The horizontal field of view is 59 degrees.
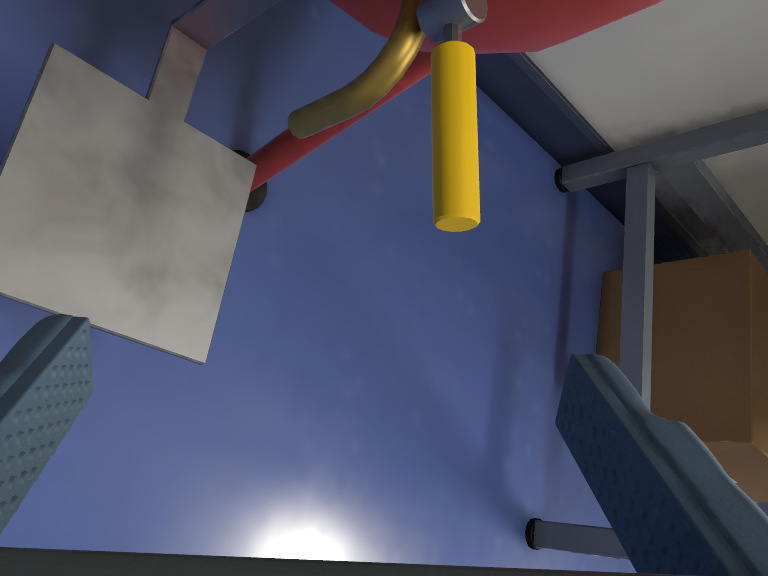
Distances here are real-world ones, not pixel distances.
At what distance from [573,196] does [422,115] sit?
46.1 cm

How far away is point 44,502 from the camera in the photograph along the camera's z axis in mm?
575

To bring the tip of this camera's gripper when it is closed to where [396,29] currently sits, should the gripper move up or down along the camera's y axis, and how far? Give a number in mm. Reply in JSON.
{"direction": "up", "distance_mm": 132}

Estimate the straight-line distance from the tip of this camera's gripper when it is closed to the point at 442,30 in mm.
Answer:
180

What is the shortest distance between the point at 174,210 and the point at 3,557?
0.420 meters

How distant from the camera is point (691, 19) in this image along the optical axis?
0.965 metres

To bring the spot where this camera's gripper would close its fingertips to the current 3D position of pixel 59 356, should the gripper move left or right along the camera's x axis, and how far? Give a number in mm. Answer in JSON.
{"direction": "left", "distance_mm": 53}

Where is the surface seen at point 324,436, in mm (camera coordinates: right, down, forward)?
(-70, 175, 807)

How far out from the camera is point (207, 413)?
0.698 m

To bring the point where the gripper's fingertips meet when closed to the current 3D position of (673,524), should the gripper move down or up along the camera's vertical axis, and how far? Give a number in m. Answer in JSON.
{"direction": "down", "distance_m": 0.019}

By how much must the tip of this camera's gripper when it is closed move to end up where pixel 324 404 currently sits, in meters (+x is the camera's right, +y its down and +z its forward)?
(-0.059, 0.118, 0.651)

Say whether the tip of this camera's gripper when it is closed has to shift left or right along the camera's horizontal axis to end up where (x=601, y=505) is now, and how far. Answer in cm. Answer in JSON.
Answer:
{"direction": "right", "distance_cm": 5.6}

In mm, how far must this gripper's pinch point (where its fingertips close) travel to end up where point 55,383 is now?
60

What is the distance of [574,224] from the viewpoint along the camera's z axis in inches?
52.86

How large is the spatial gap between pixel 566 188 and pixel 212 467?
89.2 centimetres

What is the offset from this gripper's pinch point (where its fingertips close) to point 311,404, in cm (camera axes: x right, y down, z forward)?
(-7.3, 11.6, 63.7)

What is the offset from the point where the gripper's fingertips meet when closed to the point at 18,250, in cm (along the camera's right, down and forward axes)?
(-19.7, -4.1, 22.9)

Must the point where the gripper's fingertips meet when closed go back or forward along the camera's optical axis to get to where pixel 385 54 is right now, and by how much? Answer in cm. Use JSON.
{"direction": "forward", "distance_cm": 13.4}

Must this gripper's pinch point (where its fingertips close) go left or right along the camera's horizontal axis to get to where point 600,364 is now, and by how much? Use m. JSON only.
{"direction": "right", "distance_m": 0.062}

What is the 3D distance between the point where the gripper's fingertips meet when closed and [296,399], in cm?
63.7
